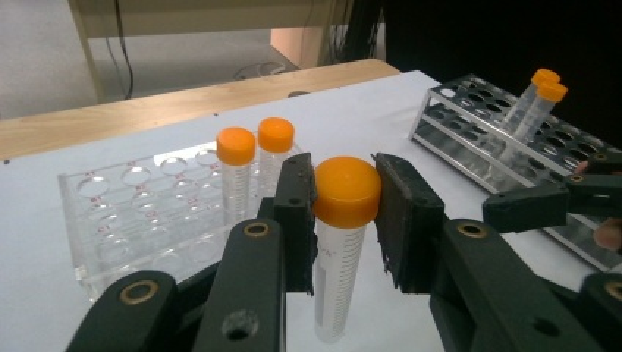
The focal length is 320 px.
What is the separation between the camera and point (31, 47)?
5.785 feet

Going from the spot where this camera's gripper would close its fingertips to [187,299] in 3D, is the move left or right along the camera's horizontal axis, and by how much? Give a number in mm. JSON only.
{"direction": "left", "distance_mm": 36}

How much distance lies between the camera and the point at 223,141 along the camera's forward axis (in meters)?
0.16

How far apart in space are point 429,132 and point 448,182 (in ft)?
0.25

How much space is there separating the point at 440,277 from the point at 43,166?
34.7 cm

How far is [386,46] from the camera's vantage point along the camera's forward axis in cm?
146.9

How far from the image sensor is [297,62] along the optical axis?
2106 mm

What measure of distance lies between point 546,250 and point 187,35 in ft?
7.90

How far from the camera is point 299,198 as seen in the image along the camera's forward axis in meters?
0.08

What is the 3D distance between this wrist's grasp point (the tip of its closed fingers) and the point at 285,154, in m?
0.08

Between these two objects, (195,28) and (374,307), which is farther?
(195,28)

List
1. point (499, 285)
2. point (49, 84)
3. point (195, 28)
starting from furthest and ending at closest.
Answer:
point (49, 84), point (195, 28), point (499, 285)

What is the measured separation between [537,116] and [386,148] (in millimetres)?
155

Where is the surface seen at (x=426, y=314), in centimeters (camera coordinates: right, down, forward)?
(8.9, 10.6, 24.1)

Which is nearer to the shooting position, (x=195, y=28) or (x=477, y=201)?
(x=477, y=201)

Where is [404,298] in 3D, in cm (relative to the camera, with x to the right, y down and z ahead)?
(7.5, 9.7, 24.9)

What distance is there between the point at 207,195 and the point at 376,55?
5.095 ft

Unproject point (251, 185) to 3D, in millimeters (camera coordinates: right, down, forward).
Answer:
(-36, 6, 196)

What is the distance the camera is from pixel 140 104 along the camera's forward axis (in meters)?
0.41

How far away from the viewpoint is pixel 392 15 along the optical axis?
1383mm

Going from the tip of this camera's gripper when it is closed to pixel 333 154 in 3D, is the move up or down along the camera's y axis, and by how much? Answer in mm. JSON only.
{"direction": "up", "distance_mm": 30}

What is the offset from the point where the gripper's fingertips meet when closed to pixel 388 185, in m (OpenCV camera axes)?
(0.013, -0.004, -0.016)

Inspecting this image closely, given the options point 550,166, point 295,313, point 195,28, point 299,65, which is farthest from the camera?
point 299,65

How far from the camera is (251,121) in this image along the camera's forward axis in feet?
1.28

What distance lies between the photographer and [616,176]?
6.19 inches

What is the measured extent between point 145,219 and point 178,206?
0.062 ft

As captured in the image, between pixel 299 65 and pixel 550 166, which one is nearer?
pixel 550 166
